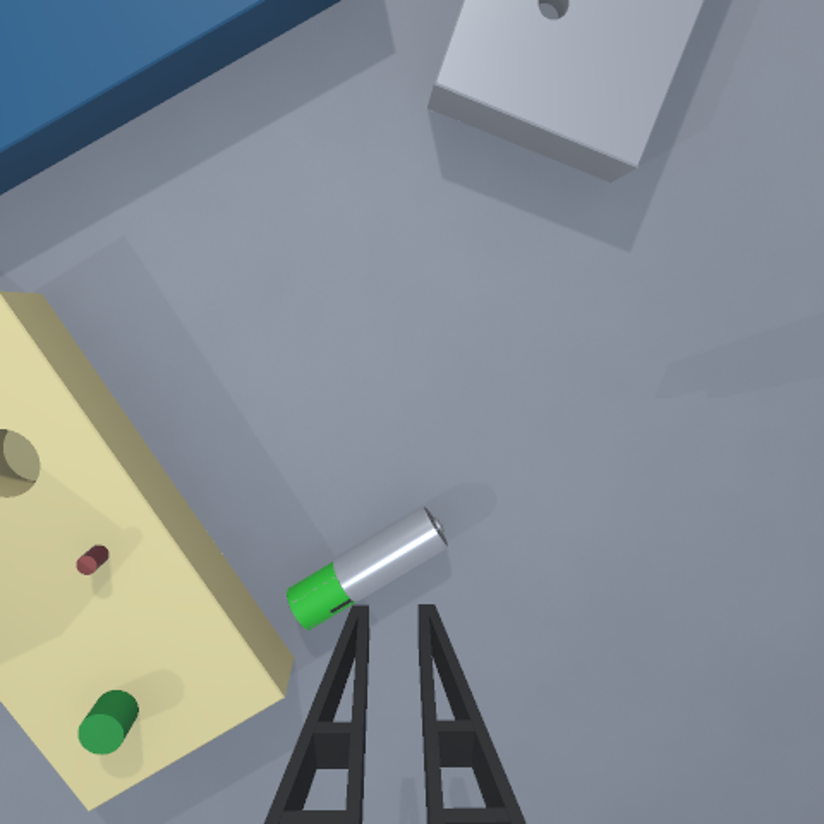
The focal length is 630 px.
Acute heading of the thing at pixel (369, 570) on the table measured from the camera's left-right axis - 31 deg
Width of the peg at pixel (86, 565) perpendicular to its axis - 0.005 meters
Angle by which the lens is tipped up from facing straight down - 10 deg
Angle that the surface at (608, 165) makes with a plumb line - 1 deg
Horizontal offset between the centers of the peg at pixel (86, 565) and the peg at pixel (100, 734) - 0.047 meters
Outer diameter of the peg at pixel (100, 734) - 0.012 meters
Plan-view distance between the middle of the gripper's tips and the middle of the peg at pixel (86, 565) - 0.080 meters
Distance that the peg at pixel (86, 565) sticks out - 0.008 meters
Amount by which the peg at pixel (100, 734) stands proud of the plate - 0.011 meters
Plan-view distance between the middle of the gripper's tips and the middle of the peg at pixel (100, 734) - 0.092 meters
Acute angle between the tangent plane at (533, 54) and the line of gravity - 90 deg
